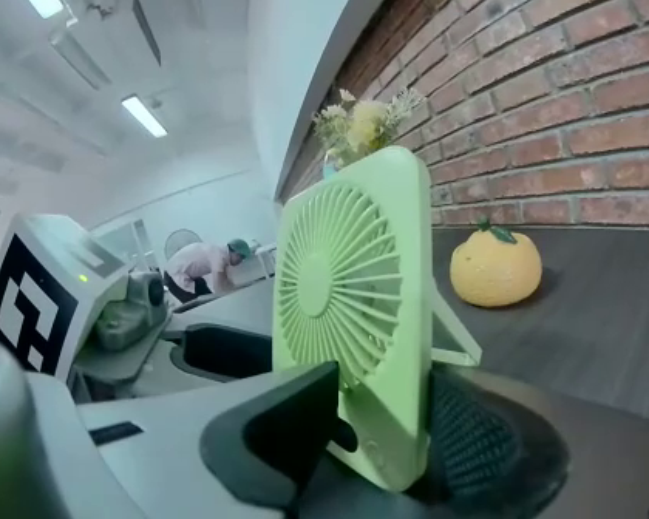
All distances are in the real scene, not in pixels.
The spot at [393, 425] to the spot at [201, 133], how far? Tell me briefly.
Somewhere around 519.4 cm.
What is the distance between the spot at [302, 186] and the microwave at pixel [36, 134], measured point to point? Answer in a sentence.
I'd need a view that shows the microwave, and this one doesn't.
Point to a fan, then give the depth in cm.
[356, 312], 10.3 cm
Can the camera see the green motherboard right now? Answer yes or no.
No.
